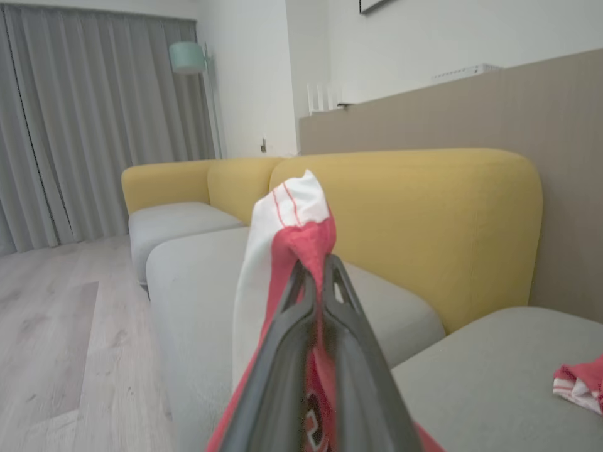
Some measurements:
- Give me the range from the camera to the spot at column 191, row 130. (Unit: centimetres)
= 329.7
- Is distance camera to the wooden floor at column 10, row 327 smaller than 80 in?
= yes
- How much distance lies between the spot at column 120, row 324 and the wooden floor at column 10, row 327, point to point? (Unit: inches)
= 22.0
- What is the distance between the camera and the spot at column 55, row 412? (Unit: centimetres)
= 88.7
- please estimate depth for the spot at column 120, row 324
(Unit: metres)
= 1.371
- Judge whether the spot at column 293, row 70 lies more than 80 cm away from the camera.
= yes
